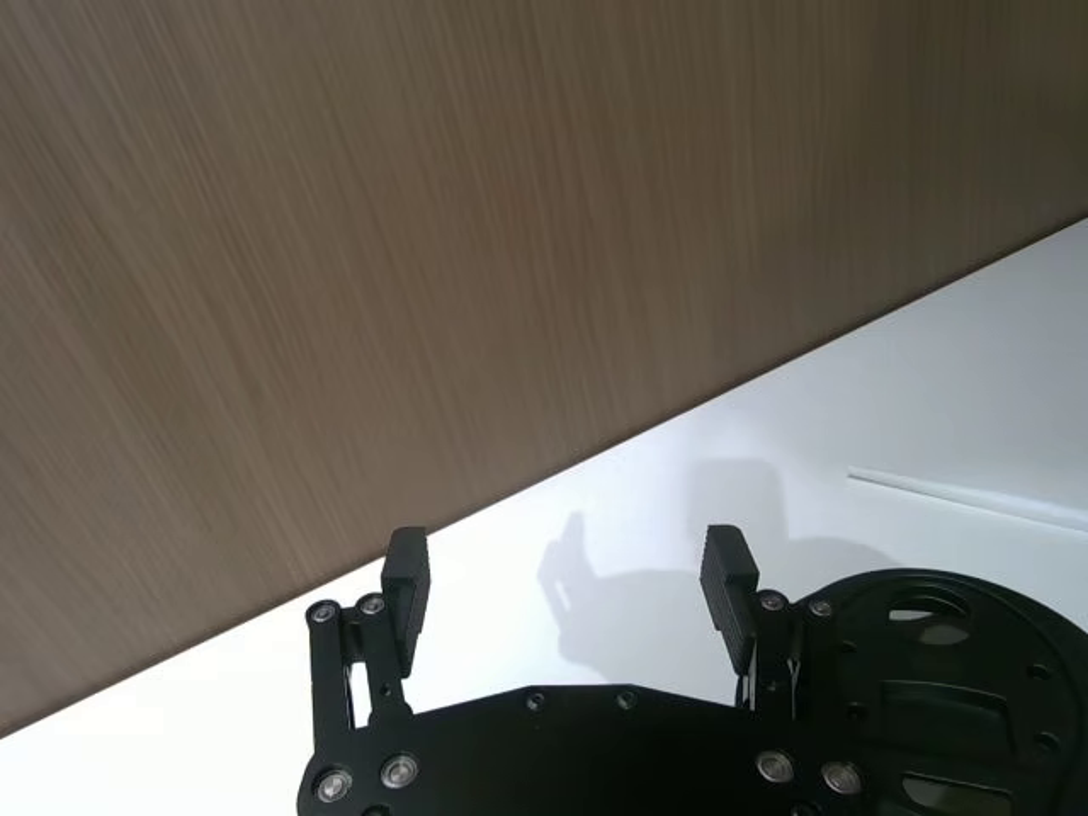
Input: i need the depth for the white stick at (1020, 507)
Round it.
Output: 0.33 meters
